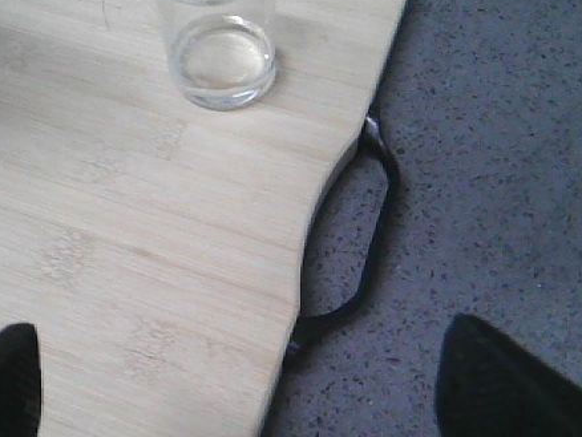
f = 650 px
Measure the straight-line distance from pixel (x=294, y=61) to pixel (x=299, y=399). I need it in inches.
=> Somewhere around 5.4 in.
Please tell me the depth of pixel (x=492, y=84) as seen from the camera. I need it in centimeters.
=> Somewhere near 29.7 cm.
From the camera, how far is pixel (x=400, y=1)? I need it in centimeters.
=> Around 29.5 cm.
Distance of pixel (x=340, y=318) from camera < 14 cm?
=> No.
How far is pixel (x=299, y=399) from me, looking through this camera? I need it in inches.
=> Close to 8.8 in.
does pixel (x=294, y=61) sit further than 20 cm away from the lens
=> Yes.
